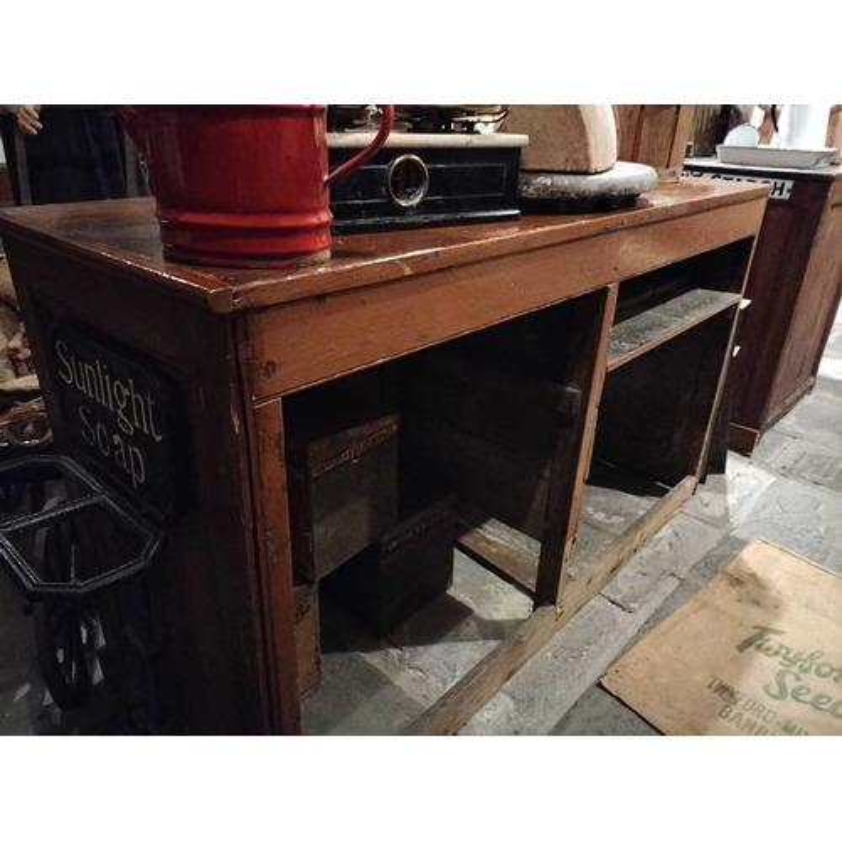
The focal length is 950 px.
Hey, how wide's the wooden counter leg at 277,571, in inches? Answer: 2.1 in
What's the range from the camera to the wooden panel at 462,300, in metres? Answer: 1.825 m
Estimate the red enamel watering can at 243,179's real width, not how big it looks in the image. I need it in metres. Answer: 0.246 m
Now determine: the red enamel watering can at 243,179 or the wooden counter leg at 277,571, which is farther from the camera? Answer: the wooden counter leg
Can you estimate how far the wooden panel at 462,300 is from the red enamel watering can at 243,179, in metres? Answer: 0.516 m
